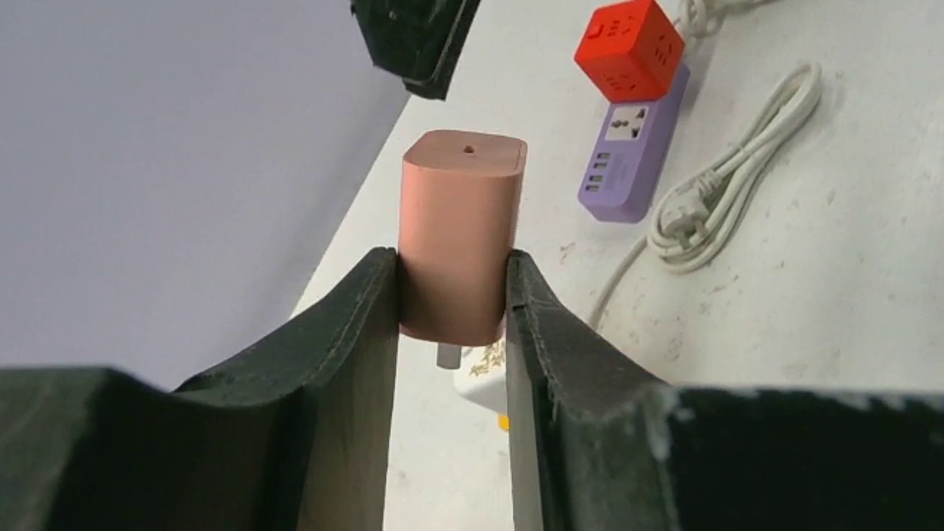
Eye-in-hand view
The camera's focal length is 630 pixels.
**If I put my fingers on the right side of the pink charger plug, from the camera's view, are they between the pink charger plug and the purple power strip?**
yes

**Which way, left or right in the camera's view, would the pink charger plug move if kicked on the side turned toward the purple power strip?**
left

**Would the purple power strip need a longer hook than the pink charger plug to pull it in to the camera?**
yes

